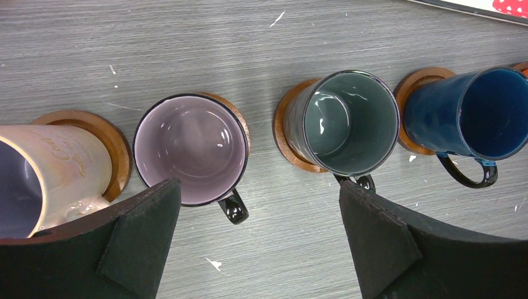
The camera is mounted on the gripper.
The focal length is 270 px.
distance, fingertips to the navy cup located at 443,126 (inches):
8.7
end effector approach offset of the lilac cup located at 191,147 (inches):
4.3
lateral correction for the lilac cup located at 191,147:
left
the grey-green cup located at 342,115 sideways distance from gripper (inches; use signs: + is right):
3.7
